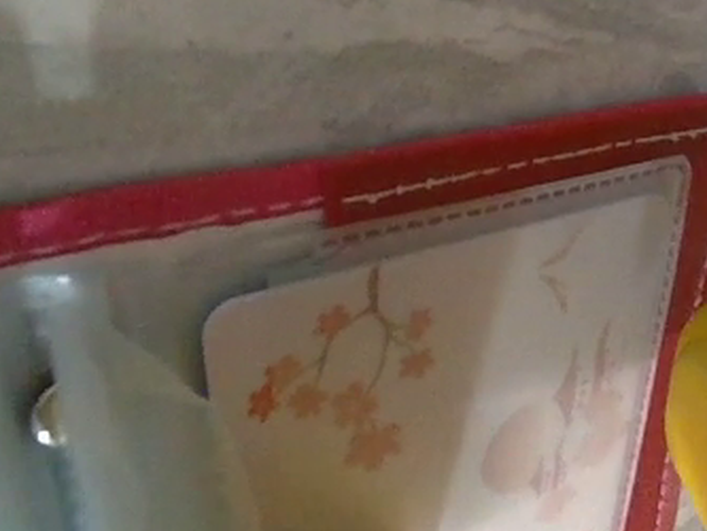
Operator: Does the white credit card near x=474, y=417 or the surface at x=234, y=30 sit farther from the camera?
Robot: white credit card near x=474, y=417
Operator: From the camera, how far is the surface at x=113, y=389? Report lengths in inches. Leave out the unit.
Robot: 2.7
Operator: What's the distance to the surface at x=385, y=440 from the camera position? Report lengths in inches. Leave out the unit.
Robot: 3.3
Operator: Can you estimate how far the white credit card near x=474, y=417 is from the surface at x=113, y=389? Report lengths in inches. Leave out the unit.
Robot: 1.5
Operator: Say how far the surface at x=674, y=328 is from the surface at x=705, y=470. Report lengths in inches. Leave out the unit.
Robot: 0.9
Operator: The surface at x=533, y=153 — depth? Report lengths in inches. Leave out the unit.
Robot: 3.2
